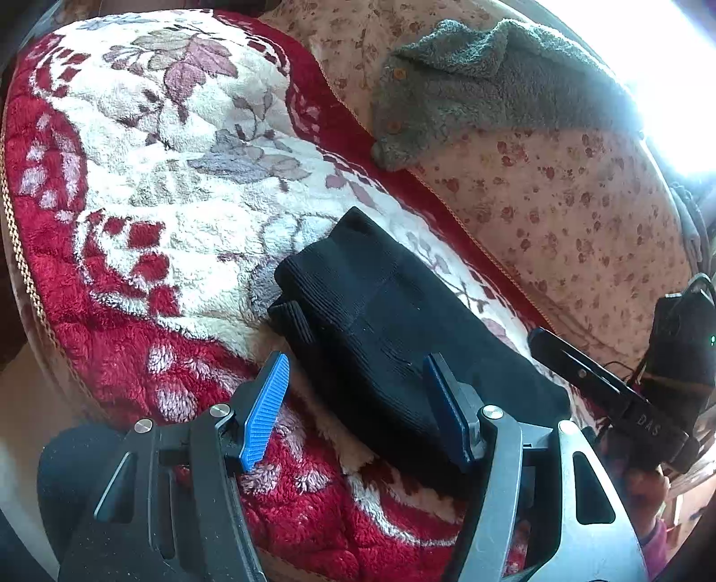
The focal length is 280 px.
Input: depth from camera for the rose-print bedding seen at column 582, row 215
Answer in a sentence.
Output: That's 16.4 in.
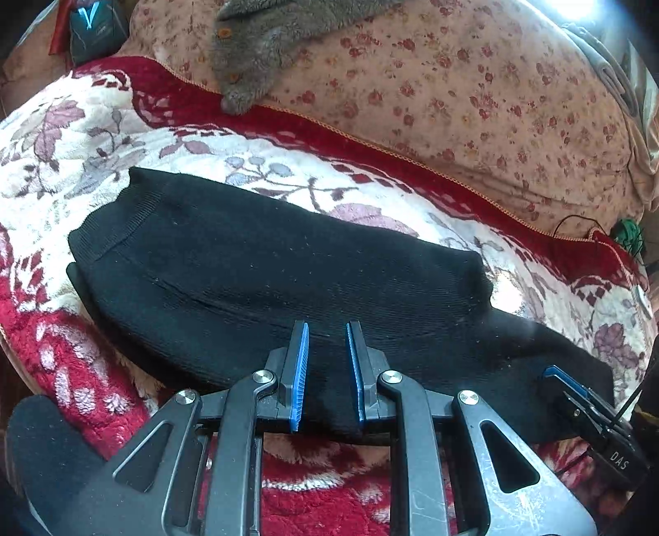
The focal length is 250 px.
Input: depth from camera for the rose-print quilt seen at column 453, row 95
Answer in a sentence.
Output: That's 13.1 in.
